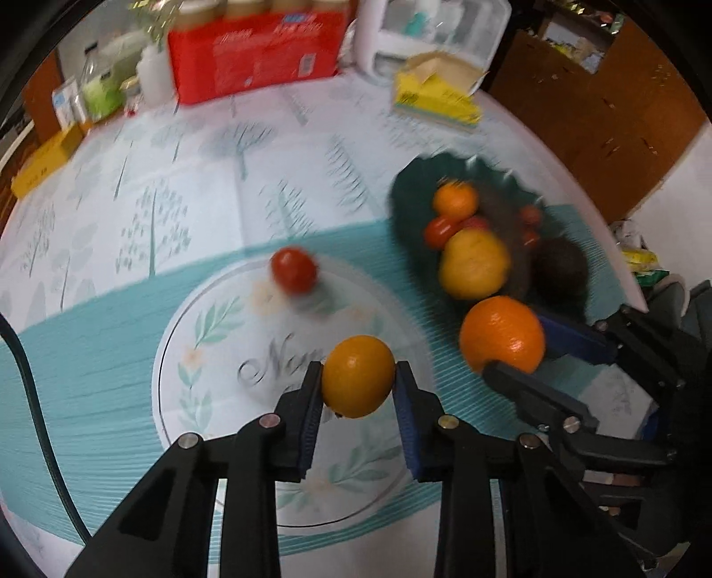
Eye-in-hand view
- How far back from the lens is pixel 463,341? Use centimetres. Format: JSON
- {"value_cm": 12.3}
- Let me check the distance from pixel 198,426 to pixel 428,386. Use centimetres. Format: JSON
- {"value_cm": 16.1}
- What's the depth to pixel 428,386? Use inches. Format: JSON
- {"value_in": 7.2}
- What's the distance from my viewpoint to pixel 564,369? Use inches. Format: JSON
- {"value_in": 8.0}
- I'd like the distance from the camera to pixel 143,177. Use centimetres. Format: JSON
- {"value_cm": 22.2}
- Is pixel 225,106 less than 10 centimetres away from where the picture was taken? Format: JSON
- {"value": false}
